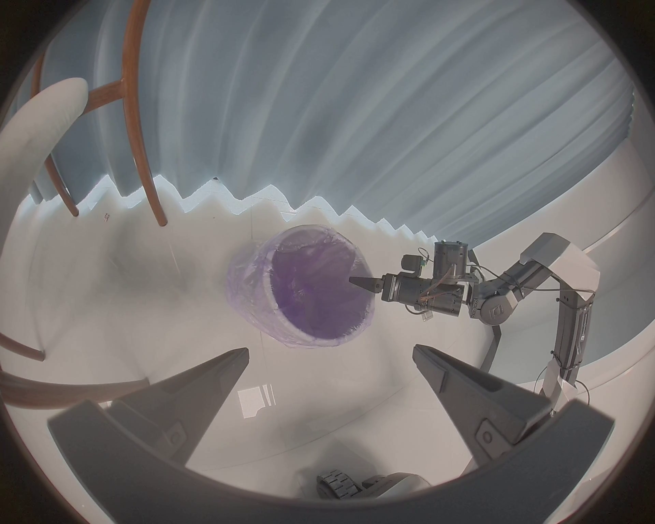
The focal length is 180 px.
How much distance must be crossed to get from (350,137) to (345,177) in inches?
9.02

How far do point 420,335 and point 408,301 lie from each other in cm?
61.8

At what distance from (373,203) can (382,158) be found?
0.850 feet

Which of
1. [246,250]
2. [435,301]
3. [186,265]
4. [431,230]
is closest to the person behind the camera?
[435,301]

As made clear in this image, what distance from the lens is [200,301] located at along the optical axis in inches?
16.24

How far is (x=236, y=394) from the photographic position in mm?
355

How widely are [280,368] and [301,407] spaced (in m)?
0.128

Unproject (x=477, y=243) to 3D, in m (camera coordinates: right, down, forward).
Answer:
(1.669, -0.217, 1.605)

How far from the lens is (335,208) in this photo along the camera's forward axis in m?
0.761

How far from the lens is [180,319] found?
0.369 m

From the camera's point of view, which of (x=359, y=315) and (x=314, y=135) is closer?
(x=359, y=315)

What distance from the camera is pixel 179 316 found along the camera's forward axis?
36.9cm

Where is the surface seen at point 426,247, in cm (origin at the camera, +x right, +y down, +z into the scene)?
(71.7, -10.9, 118.7)

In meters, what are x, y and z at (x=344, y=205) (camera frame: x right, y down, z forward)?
(0.070, -0.248, 0.740)

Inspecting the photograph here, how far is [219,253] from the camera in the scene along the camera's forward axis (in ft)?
1.595

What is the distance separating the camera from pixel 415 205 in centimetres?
82.7

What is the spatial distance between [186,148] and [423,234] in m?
1.428

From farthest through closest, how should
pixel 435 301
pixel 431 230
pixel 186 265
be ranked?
pixel 431 230 → pixel 186 265 → pixel 435 301

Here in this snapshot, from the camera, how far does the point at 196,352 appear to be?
0.356 m

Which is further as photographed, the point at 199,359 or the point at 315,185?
the point at 315,185

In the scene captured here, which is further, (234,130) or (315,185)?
(315,185)

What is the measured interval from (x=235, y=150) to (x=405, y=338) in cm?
92.8

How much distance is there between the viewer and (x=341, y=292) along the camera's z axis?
16.45 inches
